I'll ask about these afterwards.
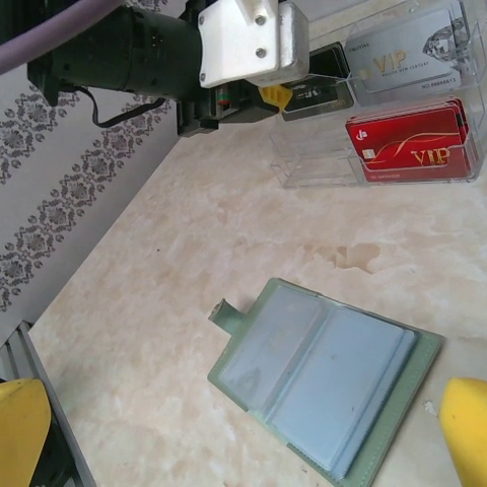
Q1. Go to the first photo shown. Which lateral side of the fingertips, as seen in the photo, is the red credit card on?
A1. right

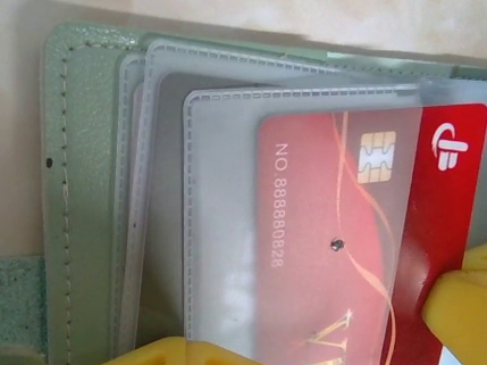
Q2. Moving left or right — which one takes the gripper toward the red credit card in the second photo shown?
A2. right

